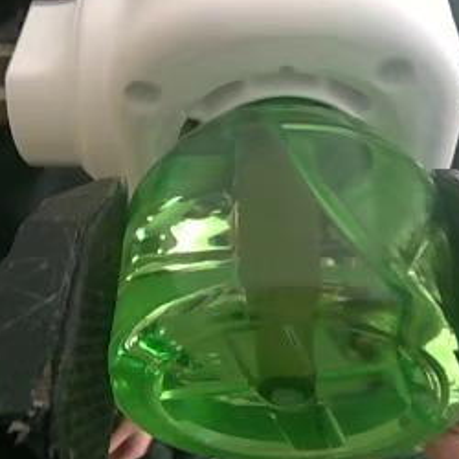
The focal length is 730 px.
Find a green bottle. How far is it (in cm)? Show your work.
Location: (283, 336)
Endpoints: (118, 303), (447, 267)
Size in the image = √((447 - 118)² + (303 - 267)²) = 331 px
Real size ≈ 3.9 cm
Depth = focal length · real size / size in the image = 730 · 3.9 / 331 = 8.6 cm
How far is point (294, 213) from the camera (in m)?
0.083
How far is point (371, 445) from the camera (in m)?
0.090
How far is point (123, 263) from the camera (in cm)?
8.9
